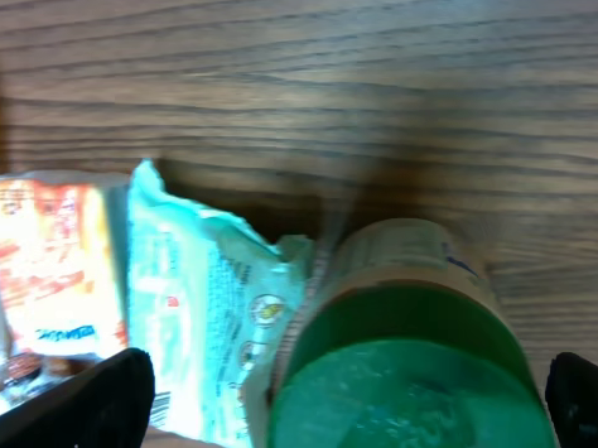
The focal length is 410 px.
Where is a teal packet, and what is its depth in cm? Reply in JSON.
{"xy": [218, 280], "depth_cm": 14.7}
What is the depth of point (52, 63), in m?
0.161
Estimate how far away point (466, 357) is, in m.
0.084
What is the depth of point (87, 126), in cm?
16.7
